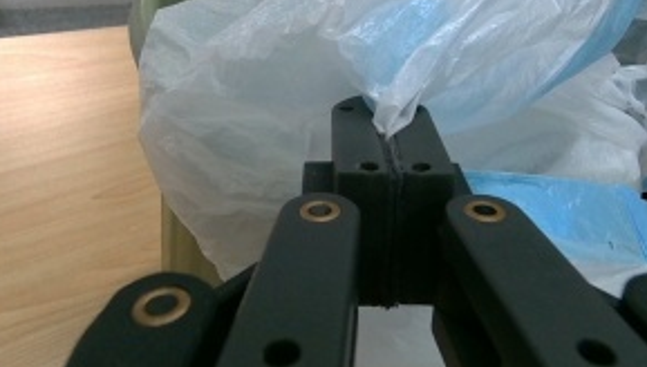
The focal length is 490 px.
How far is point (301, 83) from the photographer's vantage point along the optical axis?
13.2 centimetres

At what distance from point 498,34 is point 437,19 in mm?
16

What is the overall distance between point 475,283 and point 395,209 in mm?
24

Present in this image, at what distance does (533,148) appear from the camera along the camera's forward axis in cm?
13.6

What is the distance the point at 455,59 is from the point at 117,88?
1.264 feet

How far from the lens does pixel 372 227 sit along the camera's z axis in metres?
0.086

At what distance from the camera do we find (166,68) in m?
0.142

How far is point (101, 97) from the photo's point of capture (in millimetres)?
421

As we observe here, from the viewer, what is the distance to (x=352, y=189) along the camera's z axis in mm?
85

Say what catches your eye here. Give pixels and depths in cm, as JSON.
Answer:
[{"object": "bag", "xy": [343, 74], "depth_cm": 12.5}]

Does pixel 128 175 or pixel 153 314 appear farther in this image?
pixel 128 175

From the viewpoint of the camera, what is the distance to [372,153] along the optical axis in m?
0.091

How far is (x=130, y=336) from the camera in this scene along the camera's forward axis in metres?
0.058

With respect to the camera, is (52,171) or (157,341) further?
(52,171)

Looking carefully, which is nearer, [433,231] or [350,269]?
[350,269]

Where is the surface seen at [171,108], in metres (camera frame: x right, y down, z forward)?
(-0.041, -0.021, 0.133)

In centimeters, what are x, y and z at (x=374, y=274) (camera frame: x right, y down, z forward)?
(0.9, 1.6, 8.9)

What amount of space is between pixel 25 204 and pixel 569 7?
0.335 metres
